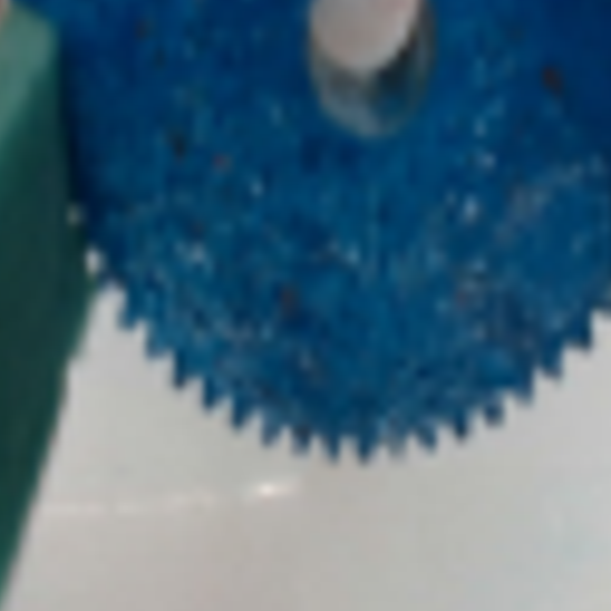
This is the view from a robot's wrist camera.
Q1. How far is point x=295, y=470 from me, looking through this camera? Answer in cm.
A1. It's 31.0 cm away.

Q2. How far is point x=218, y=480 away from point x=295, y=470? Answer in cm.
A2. Best guess: 3.3 cm.

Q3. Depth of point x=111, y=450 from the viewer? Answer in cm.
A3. Somewhere near 30.3 cm.

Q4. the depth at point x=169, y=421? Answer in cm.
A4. Close to 30.0 cm.

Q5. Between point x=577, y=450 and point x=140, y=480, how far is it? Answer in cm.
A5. Estimated: 19.0 cm.

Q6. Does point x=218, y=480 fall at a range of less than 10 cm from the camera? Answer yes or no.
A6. No

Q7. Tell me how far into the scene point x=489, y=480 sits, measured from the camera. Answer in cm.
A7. The camera is 31.1 cm from point x=489, y=480.

